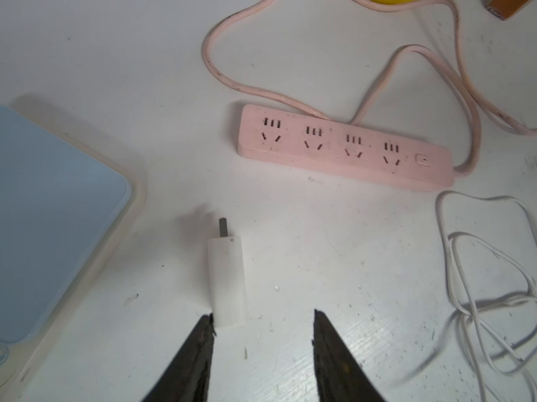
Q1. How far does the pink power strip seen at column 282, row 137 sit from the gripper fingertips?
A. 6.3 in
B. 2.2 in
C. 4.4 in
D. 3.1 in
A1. A

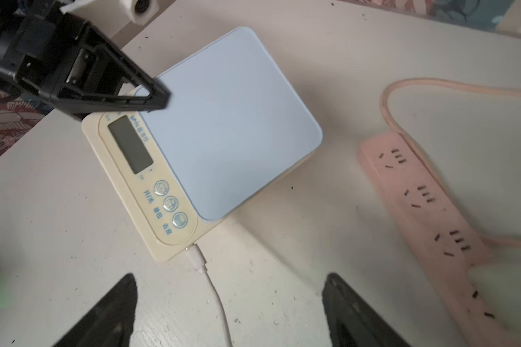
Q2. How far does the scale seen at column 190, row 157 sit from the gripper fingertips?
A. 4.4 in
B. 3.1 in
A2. A

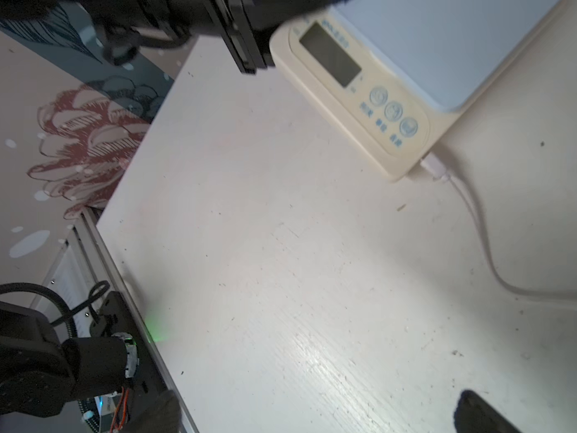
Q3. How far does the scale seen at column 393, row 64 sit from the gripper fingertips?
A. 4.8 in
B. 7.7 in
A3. B

